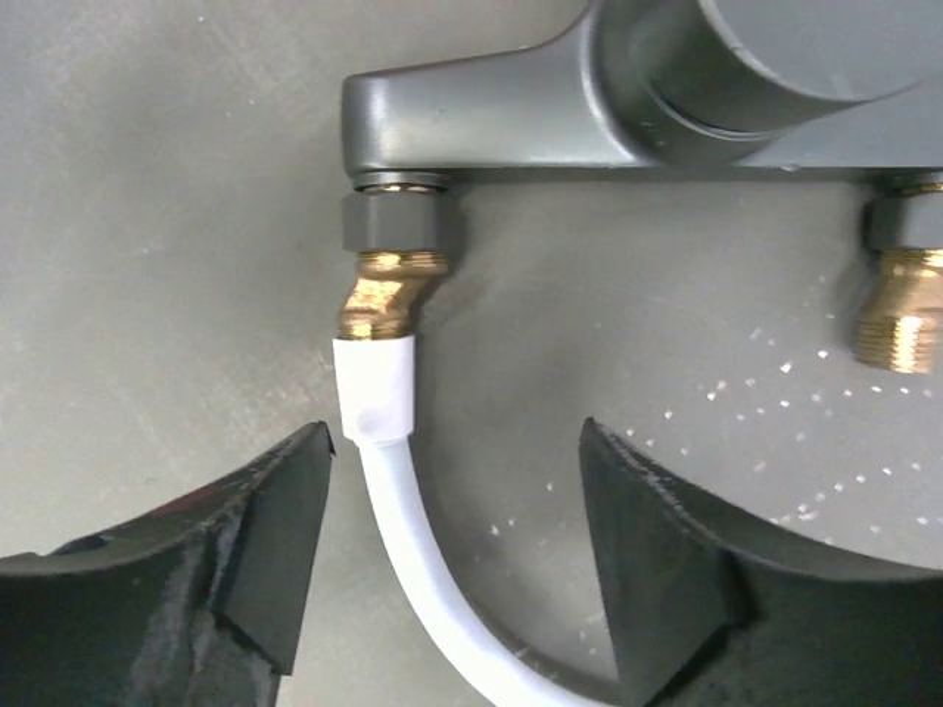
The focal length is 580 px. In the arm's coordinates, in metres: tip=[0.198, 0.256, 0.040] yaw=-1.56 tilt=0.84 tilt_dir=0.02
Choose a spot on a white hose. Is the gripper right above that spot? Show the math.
White hose: at (386, 486)
Going straight down, the gripper lands at: (458, 421)
Offset right in the image ≈ -0.020 m
Offset up in the image ≈ -0.018 m
Image right, in the arm's axes = (cos(yaw), sin(yaw)) = (cos(-1.56), sin(-1.56)) = (0.011, -1.000)
Image up, in the arm's axes = (-sin(yaw), cos(yaw)) = (1.000, 0.011)
Move = offset right * image right + offset up * image up = -0.020 * (0.011, -1.000) + (-0.018) * (1.000, 0.011) = (-0.018, 0.020) m
Goal = tip + move = (0.198, 0.256) + (-0.018, 0.020) = (0.180, 0.276) m
Length of the move = sqrt((-0.018)^2 + 0.020^2) = 0.027 m
Lined up (within 0.02 m)? 0.027 >= 0.02, so no
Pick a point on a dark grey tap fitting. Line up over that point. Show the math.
Dark grey tap fitting: at (590, 89)
Going straight down, the gripper lands at: (458, 421)
Offset right in the image ≈ 0.031 m
Offset up in the image ≈ 0.084 m
Image right, in the arm's axes = (cos(yaw), sin(yaw)) = (cos(-1.56), sin(-1.56)) = (0.011, -1.000)
Image up, in the arm's axes = (-sin(yaw), cos(yaw)) = (1.000, 0.011)
Move = offset right * image right + offset up * image up = 0.031 * (0.011, -1.000) + 0.084 * (1.000, 0.011) = (0.084, -0.030) m
Goal = tip + move = (0.198, 0.256) + (0.084, -0.030) = (0.282, 0.226) m
Length of the move = sqrt(0.084^2 + (-0.030)^2) = 0.089 m
Already lined up (within 0.02 m)? 0.089 >= 0.02, so no
